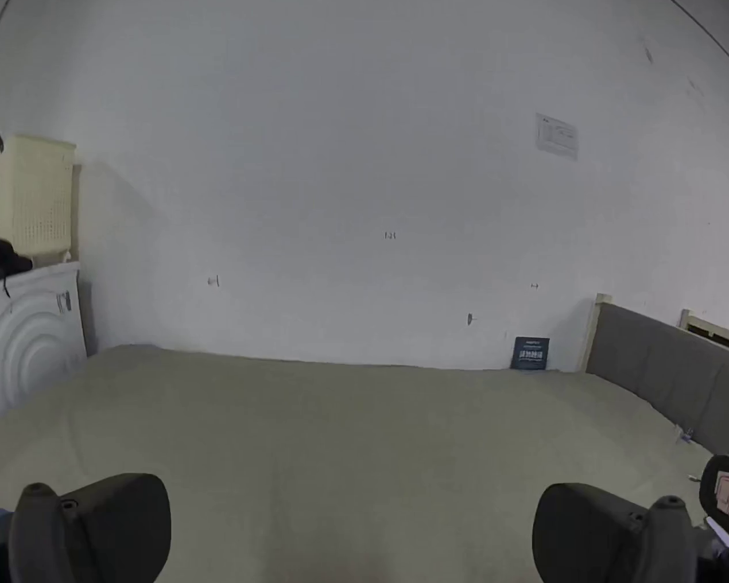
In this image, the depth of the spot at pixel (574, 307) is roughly 1225 mm.
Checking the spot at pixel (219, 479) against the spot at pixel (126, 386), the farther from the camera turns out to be the spot at pixel (126, 386).
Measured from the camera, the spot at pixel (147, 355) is 1004 mm away.
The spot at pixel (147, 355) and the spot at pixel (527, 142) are 1656 mm apart.
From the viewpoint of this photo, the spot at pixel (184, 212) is 1089 mm away.
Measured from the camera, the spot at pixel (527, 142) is 1117 mm away.
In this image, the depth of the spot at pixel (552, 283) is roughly 1208 mm.
